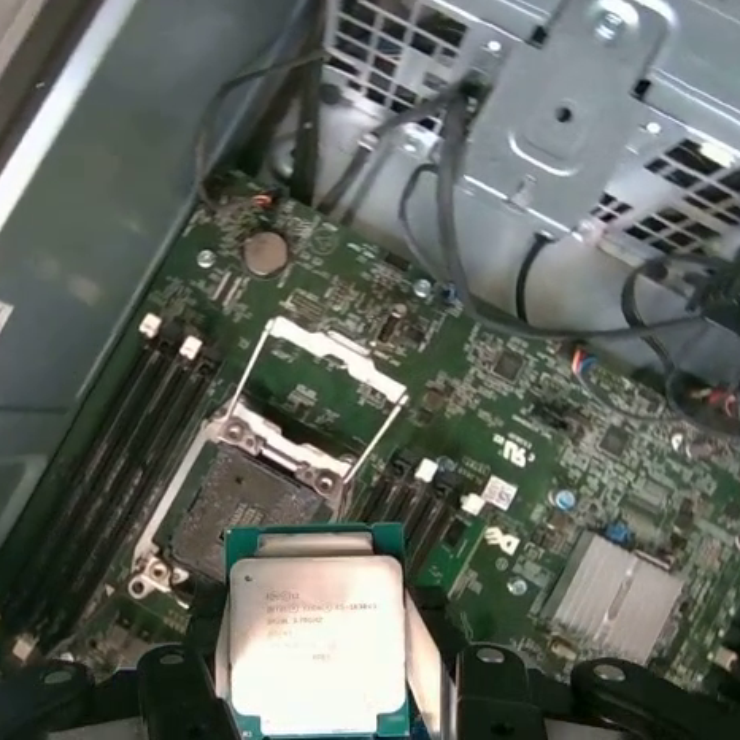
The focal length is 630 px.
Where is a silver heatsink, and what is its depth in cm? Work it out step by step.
Pixel: (613, 597)
Endpoints: (562, 575), (662, 627)
Span in the image = √((662 − 562)² + (627 − 575)²) = 113 px
Physical span ≈ 4.7 cm
Distance from the camera = focal length × physical span / span in the image = 630 × 4.7 / 113 = 26.2 cm
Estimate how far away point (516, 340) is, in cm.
28.8
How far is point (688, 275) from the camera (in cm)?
30.0
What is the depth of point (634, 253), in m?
0.31
